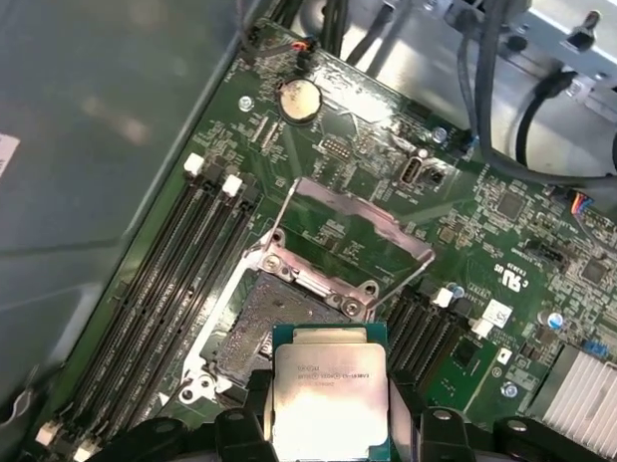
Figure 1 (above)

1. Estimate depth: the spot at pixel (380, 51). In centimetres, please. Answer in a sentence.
Relative to the camera, the spot at pixel (380, 51) sits at a depth of 21.8 cm.
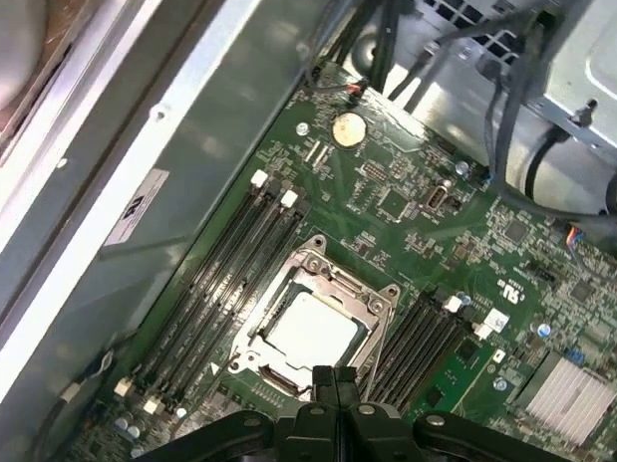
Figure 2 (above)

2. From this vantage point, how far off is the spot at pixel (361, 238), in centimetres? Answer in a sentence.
The z-distance from the camera to the spot at pixel (361, 238) is 24.5 cm.
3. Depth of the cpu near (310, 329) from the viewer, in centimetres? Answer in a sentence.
The distance from the camera to the cpu near (310, 329) is 23.9 cm.
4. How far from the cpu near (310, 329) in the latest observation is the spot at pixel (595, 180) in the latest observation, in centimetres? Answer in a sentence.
The straight-line distance between the spot at pixel (595, 180) in the latest observation and the cpu near (310, 329) in the latest observation is 21.1 cm.
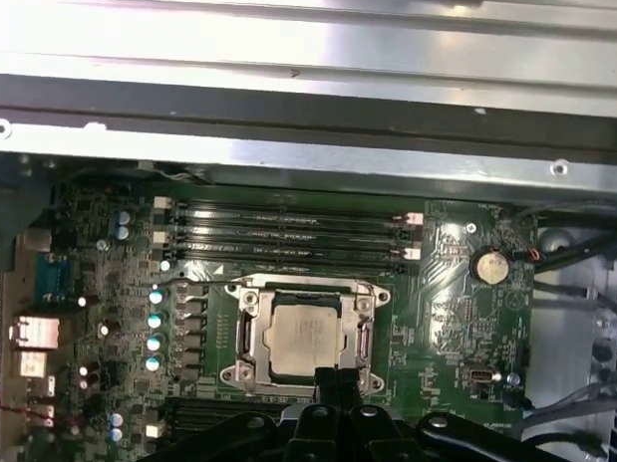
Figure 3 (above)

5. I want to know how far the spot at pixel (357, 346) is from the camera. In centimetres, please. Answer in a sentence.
The camera is separated from the spot at pixel (357, 346) by 24.3 cm.
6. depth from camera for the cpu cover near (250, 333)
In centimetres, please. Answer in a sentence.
Looking through the camera, the cpu cover near (250, 333) is about 24.0 cm away.
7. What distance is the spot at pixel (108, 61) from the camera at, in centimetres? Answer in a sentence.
The spot at pixel (108, 61) lies at roughly 26.7 cm from the camera.
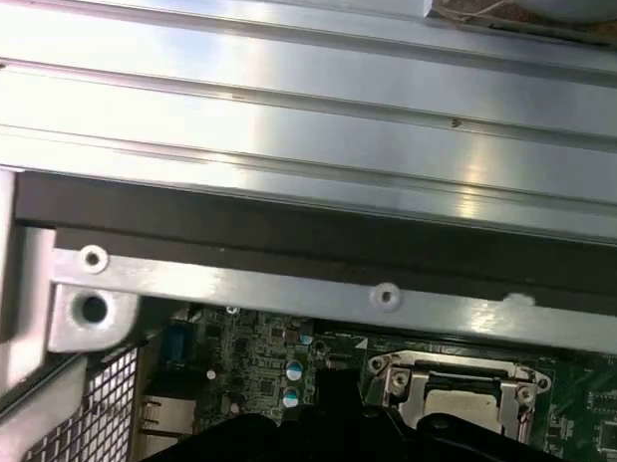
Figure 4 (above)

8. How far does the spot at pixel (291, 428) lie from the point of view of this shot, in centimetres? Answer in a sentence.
Along the camera's viewing axis, the spot at pixel (291, 428) is 10.5 cm out.
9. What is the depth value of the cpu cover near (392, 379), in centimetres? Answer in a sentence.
Along the camera's viewing axis, the cpu cover near (392, 379) is 21.5 cm out.
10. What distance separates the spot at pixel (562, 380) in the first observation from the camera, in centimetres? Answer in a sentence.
The spot at pixel (562, 380) in the first observation lies at roughly 20.0 cm from the camera.
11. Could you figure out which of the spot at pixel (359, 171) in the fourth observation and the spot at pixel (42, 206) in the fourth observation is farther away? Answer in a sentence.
Comparing the spot at pixel (359, 171) in the fourth observation with the spot at pixel (42, 206) in the fourth observation, the object at greater depth is the spot at pixel (359, 171) in the fourth observation.
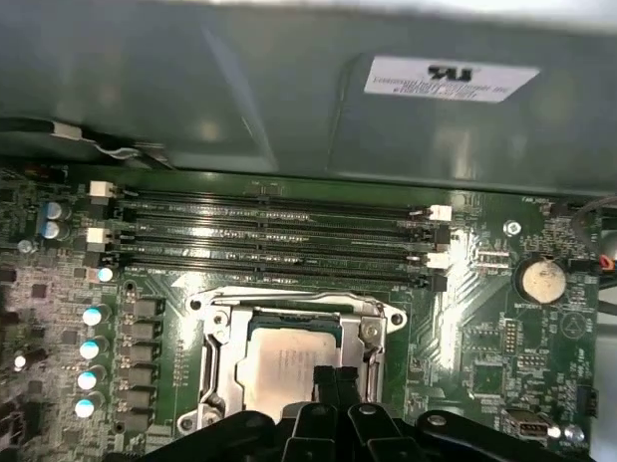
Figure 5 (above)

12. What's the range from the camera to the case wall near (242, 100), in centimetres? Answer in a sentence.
The distance from the camera to the case wall near (242, 100) is 10.0 cm.
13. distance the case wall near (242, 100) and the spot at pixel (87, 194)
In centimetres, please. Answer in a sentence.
The direct distance between the case wall near (242, 100) and the spot at pixel (87, 194) works out to 12.5 cm.
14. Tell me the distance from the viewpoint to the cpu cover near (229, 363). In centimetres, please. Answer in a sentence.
The z-distance from the camera to the cpu cover near (229, 363) is 17.9 cm.
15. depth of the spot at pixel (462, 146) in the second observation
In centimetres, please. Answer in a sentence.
The camera depth at the spot at pixel (462, 146) in the second observation is 25.6 cm.
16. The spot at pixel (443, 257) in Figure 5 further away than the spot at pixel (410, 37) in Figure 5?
yes
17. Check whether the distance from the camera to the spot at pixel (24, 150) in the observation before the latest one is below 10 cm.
no
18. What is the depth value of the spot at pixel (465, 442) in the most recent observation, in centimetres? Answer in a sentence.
The distance between the lens and the spot at pixel (465, 442) in the most recent observation is 9.8 cm.
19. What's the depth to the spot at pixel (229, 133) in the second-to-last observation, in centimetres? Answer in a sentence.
The depth of the spot at pixel (229, 133) in the second-to-last observation is 24.0 cm.
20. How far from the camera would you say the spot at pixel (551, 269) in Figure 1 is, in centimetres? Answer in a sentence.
The camera depth at the spot at pixel (551, 269) in Figure 1 is 20.8 cm.
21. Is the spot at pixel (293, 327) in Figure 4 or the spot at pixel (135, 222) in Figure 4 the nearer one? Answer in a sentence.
Of the spot at pixel (293, 327) in Figure 4 and the spot at pixel (135, 222) in Figure 4, the shallower in depth is the spot at pixel (135, 222) in Figure 4.
